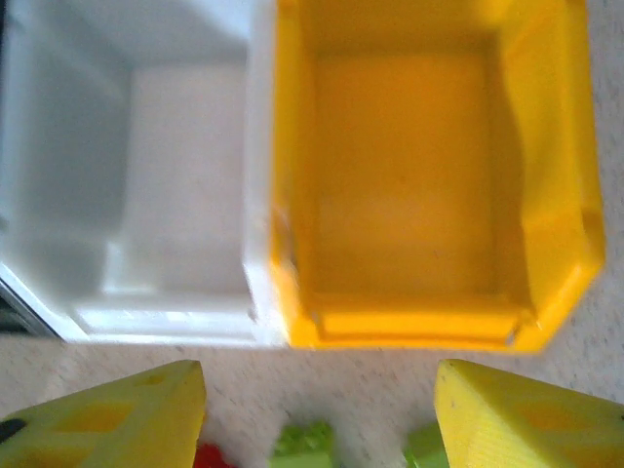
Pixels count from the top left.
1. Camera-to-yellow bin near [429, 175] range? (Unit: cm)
22 cm
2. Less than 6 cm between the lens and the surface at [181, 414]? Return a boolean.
False
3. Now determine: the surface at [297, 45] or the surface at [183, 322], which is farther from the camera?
The surface at [183, 322]
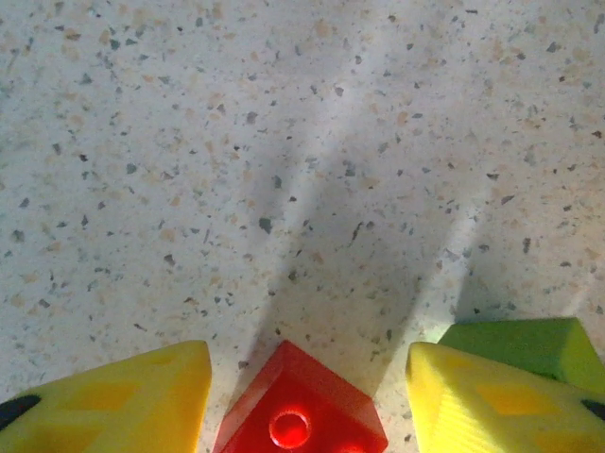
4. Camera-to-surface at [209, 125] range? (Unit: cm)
10 cm
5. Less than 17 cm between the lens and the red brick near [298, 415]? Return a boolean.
True
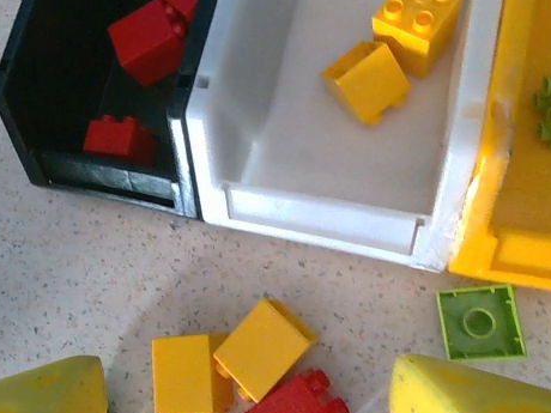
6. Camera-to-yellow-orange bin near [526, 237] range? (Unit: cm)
20 cm
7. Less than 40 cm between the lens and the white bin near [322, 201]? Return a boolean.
True
